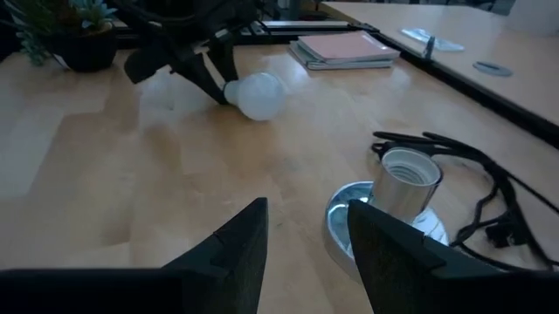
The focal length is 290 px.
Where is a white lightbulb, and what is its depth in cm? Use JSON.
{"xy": [255, 92], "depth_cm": 33.4}
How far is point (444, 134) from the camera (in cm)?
38.0
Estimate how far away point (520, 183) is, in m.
0.303
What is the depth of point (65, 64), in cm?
41.9
